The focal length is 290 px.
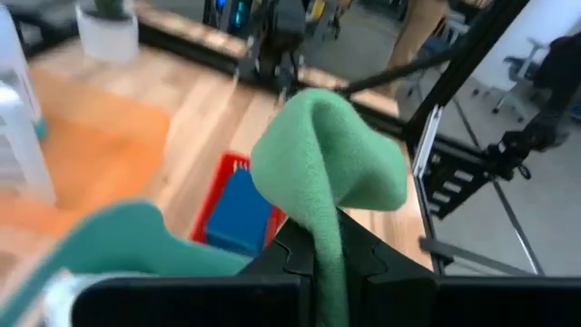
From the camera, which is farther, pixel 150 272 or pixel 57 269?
pixel 150 272

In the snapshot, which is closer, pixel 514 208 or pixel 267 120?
pixel 267 120

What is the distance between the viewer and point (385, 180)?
100 mm

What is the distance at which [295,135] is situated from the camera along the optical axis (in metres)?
0.090

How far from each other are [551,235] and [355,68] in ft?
7.016

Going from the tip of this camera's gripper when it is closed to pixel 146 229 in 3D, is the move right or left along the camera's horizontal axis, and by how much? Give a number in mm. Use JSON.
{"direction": "left", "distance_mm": 139}

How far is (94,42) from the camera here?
1.721 ft

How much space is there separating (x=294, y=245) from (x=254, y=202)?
0.304 m

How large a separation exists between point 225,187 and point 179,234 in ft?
0.266

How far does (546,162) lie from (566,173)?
198mm

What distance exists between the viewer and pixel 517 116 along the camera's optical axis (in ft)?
11.393

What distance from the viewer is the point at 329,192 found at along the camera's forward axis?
0.270 ft

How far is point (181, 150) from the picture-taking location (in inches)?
18.20

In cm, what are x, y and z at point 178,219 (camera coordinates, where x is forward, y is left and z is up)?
(37.9, 14.7, -6.8)

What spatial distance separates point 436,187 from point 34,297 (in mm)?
778

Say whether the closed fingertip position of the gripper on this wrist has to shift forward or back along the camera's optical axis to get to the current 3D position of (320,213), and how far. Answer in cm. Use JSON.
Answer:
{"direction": "back", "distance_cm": 3.2}

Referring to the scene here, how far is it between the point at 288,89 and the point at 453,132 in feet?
8.205

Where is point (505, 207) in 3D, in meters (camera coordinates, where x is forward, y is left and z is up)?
(2.204, -1.611, -0.312)

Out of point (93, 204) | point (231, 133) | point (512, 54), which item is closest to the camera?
point (93, 204)

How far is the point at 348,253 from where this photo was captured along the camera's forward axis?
0.225 feet

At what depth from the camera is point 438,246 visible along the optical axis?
48.2 centimetres

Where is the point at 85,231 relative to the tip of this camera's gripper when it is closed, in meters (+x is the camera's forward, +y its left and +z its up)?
(0.113, 0.168, -0.030)

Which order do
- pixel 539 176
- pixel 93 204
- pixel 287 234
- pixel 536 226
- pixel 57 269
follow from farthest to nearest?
pixel 539 176 → pixel 536 226 → pixel 93 204 → pixel 57 269 → pixel 287 234

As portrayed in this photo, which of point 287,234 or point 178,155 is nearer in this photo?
point 287,234

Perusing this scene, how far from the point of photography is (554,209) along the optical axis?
2.381 meters

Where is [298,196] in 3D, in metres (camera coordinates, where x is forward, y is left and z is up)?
(0.084, -0.002, -0.009)

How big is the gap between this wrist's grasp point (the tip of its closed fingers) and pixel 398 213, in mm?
449
